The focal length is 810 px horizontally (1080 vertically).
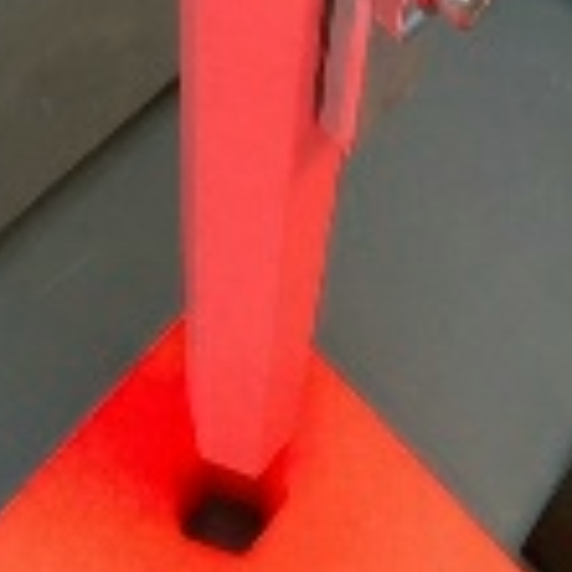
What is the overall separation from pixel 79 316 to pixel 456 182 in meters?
0.17

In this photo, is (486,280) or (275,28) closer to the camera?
(275,28)

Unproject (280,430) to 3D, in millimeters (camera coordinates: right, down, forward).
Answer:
(-2, 30, 233)

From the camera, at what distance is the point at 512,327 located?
33.7cm

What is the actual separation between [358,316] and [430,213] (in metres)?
0.05

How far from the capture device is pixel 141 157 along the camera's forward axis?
1.175 ft

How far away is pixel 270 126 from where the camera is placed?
0.15m

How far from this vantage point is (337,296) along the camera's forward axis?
0.34m

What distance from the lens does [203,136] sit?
0.16m

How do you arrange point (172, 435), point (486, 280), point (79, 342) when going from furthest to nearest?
1. point (486, 280)
2. point (79, 342)
3. point (172, 435)

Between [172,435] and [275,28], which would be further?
[172,435]

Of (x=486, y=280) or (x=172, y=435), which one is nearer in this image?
(x=172, y=435)

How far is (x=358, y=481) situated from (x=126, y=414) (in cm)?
7.2

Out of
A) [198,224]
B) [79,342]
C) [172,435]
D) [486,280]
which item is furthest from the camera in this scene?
[486,280]

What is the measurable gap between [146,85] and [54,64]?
0.04 meters

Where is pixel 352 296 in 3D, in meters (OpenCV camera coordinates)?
(0.027, 0.003, 0.337)

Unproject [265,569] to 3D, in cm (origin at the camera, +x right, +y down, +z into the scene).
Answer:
(-0.6, 6.0, 23.5)

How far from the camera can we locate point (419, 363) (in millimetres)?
326

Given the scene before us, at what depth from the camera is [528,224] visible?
0.36 m

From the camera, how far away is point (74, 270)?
0.33 metres

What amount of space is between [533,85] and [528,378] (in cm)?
12.6

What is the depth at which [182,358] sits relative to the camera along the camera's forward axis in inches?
10.27

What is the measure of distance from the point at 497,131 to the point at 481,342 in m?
0.09
